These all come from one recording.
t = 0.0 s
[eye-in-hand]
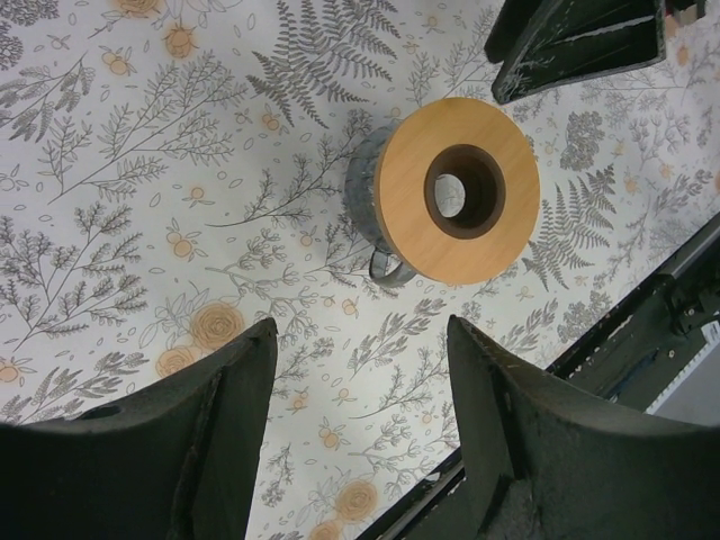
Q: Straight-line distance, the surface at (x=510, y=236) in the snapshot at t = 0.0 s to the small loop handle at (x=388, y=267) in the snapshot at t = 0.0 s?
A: 0.12 m.
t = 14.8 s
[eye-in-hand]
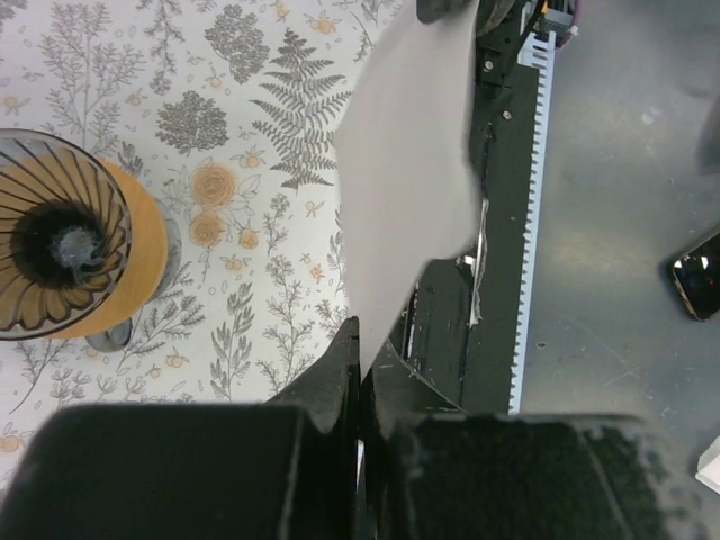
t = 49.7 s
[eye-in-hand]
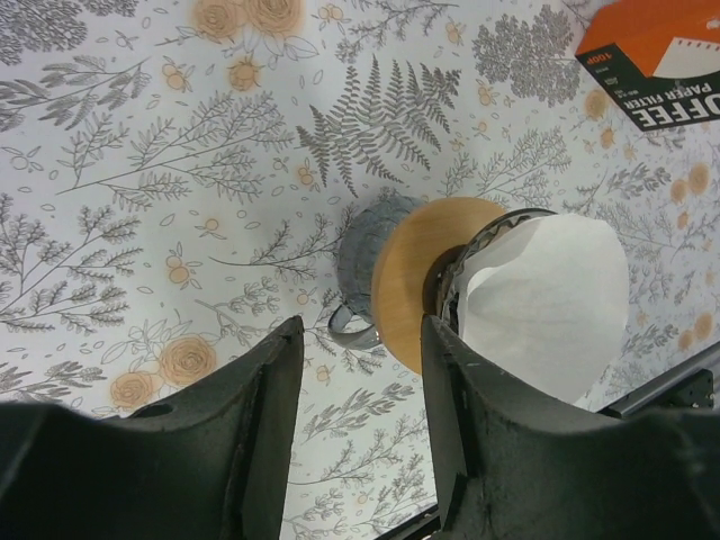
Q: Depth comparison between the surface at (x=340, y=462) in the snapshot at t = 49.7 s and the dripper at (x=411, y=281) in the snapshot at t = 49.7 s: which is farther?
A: The surface at (x=340, y=462) in the snapshot at t = 49.7 s.
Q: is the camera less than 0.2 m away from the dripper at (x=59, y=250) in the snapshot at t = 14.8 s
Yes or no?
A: No.
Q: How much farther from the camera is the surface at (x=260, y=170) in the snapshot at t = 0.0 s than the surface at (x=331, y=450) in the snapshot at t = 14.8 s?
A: 0.29 m.
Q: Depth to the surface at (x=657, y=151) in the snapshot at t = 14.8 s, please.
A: 0.51 m.
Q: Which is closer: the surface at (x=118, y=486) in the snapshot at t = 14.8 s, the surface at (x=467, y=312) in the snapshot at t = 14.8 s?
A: The surface at (x=118, y=486) in the snapshot at t = 14.8 s.
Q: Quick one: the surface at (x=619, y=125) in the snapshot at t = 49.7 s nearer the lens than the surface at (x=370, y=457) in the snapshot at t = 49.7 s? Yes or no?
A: No.
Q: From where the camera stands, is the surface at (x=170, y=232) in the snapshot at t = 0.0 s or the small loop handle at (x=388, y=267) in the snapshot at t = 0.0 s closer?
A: The surface at (x=170, y=232) in the snapshot at t = 0.0 s.
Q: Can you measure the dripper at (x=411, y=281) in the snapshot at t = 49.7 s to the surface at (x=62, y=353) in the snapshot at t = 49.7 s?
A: 0.23 m.
